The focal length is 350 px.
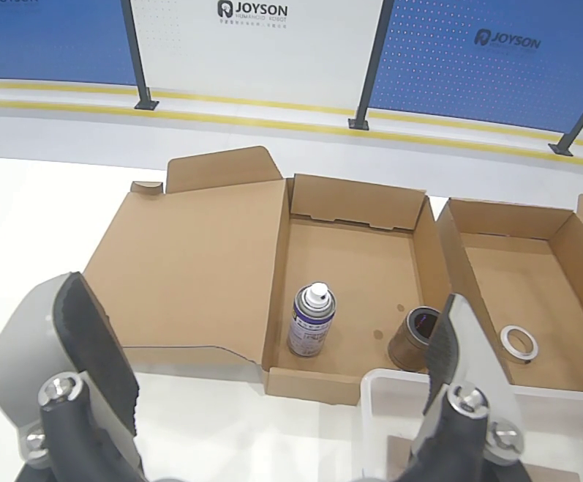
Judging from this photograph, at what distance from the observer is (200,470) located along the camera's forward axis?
31.9 cm

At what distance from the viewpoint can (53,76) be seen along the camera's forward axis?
7.763 feet

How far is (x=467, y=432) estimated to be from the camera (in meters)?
0.07

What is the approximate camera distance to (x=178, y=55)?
2278 mm

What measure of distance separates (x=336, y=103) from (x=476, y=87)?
0.89m

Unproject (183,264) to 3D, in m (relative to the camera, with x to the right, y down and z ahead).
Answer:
(-0.142, 0.030, 0.452)

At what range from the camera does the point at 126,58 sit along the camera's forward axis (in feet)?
7.48

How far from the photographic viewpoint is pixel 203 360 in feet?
1.09

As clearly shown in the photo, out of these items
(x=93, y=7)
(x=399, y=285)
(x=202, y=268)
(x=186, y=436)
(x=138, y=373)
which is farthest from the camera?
(x=93, y=7)

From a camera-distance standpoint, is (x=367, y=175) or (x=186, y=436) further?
(x=367, y=175)

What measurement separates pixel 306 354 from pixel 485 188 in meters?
2.10

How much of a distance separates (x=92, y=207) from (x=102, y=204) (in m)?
0.02

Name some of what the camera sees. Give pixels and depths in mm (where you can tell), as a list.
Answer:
- metal ring (518,341)
- upright spray can (311,320): 353 mm
- dark cylinder (412,338): 380 mm

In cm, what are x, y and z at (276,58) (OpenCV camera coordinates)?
(-9.8, -113.9, 228.6)

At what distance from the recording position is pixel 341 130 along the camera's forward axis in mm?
2405

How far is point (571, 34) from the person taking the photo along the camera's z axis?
6.899 ft

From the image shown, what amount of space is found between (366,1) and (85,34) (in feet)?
5.61

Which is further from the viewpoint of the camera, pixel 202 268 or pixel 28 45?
pixel 28 45
